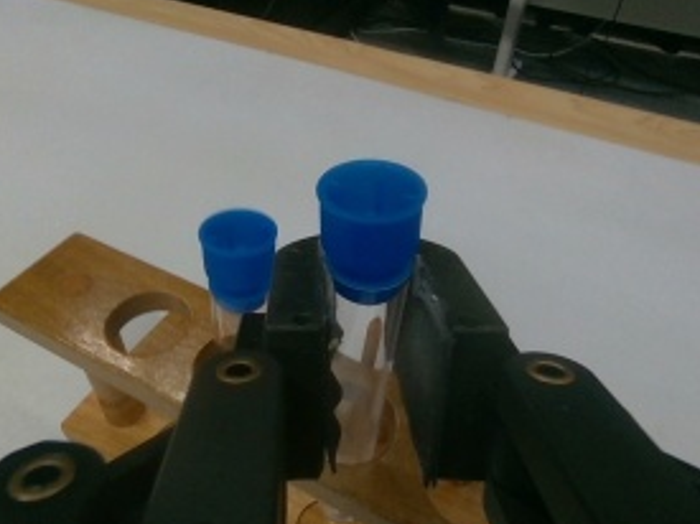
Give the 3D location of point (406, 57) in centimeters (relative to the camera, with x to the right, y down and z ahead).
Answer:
(5.0, -18.5, 50.3)

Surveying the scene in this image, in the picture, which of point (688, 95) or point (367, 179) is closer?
point (367, 179)

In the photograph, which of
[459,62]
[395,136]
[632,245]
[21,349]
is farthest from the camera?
[459,62]

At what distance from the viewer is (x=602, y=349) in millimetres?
257

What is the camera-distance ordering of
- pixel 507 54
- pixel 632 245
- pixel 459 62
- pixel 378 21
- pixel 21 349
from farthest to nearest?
pixel 378 21 → pixel 459 62 → pixel 507 54 → pixel 632 245 → pixel 21 349

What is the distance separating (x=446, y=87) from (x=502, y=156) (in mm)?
131

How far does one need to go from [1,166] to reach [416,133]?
0.269 metres

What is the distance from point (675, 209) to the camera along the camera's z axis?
332mm

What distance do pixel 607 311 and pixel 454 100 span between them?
0.239 metres

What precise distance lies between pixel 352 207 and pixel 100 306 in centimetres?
10.6

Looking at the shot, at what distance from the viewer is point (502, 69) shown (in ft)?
5.577

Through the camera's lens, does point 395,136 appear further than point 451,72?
No

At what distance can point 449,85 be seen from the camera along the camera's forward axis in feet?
1.543

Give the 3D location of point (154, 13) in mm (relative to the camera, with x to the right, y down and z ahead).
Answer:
(-201, -255, 548)

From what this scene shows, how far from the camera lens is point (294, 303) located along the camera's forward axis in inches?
3.13

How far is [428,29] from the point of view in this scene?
1.738 metres

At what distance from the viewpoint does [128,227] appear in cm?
29.6

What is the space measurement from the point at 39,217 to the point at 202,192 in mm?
92

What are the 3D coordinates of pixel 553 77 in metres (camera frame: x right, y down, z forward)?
(0.642, -0.586, 1.796)

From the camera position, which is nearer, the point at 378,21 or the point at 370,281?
the point at 370,281

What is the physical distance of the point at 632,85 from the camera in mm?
1782

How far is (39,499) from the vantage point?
5.1 centimetres

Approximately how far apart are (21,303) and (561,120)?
40.3cm
